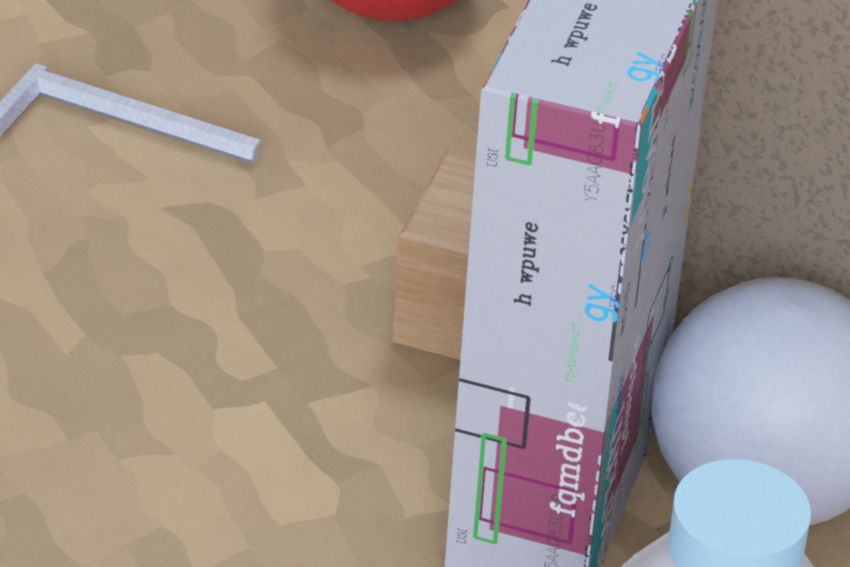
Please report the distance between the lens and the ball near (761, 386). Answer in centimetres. Approx. 81.6 centimetres
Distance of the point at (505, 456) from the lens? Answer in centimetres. Approx. 80.5 centimetres
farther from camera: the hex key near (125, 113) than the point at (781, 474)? Yes
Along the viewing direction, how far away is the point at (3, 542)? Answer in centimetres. Approx. 84.2 centimetres
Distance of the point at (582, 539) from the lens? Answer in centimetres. Approx. 81.4 centimetres
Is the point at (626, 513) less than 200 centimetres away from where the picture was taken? Yes
